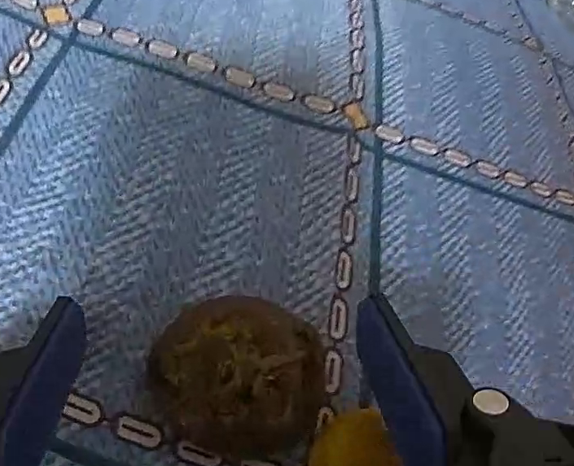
Is pixel [317, 135] nearer to the point the photo was taken from than pixel [248, 332]? Write 1 for yes and 0 for no. -> 0
Taking depth into account, what's the distance between pixel [274, 178] and pixel [7, 188]? -> About 3 inches, straight-line.
What's the camera depth reading for pixel [543, 14]? -> About 13 inches.
Tell me the distance from the viewpoint to pixel [159, 134]. -> Close to 6 inches.
What's the depth to pixel [274, 178]? -> Close to 6 inches.
If you measured straight from pixel [543, 14] to pixel [159, 134] with a ruler, what would you get? -> I'd say 13 inches.
